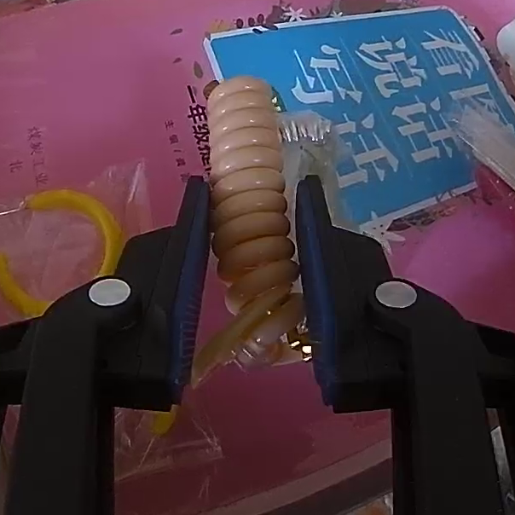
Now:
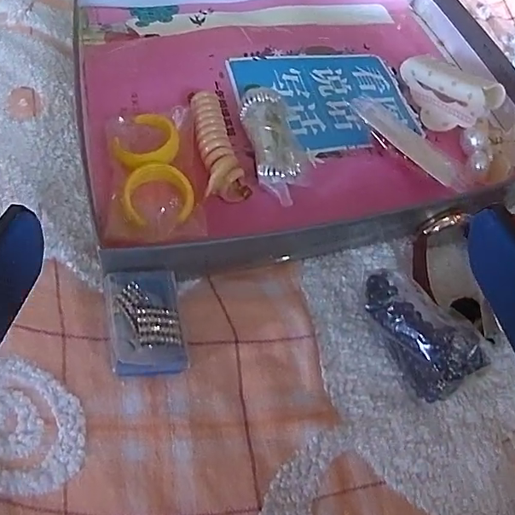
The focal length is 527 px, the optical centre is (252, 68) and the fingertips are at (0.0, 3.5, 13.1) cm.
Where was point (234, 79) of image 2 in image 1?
[223, 74]
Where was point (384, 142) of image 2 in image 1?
[497, 183]
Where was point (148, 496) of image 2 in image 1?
out of view
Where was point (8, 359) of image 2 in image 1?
out of view
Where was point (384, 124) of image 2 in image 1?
[490, 143]
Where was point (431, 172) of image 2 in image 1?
out of view
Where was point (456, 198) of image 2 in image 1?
out of view
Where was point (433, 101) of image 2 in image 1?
out of view
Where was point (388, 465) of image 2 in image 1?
out of view
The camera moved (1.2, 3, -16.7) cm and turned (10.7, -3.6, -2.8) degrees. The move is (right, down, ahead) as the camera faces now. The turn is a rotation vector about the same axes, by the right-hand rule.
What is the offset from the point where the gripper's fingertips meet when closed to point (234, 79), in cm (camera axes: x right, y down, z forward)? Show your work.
Same point in image 1: (223, 74)
Lens distortion: small
Corrected for the turn = (223, 74) rotated by (-10.7, 3.6, 2.8) degrees = (253, 173)
Disparity in y = 173 - 79 = 94 px
Pixels from centre = 173 - 68 = 105 px
Depth = (focal length * move down - pixels from centre * move ahead) / disparity = (527 * 3 - 105 * (-16.7)) / 94 = (1581 - (-1753.5)) / 94 = 3334.5 / 94 = 35.5 cm
Right of the camera = (x - centre x) * depth / focal length = (234 - 252) * 35.5 / 527 = -1.2 cm
Down from the camera = (y - centre y) * depth / focal length = (79 - 68) * 35.5 / 527 = 0.7 cm
From the fingertips = (right, down, depth) - fingertips = (-1.2, 0.7, 35.5) - (0.0, 3.5, 13.1) = (-1.2, -2.8, 22.4) cm
Would closing now pinch that exact spot? no
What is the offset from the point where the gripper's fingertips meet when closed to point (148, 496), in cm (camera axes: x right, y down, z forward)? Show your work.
Same point in image 1: out of view, so can't triangulate
Estimated depth: about 15.4 cm
Right of the camera: about -4.1 cm
Down from the camera: about 17.0 cm
From the fingertips = (right, down, depth) - fingertips = (-4.1, 17.0, 15.4) - (0.0, 3.5, 13.1) = (-4.1, 13.5, 2.3) cm
Would closing now pinch that exact spot? no
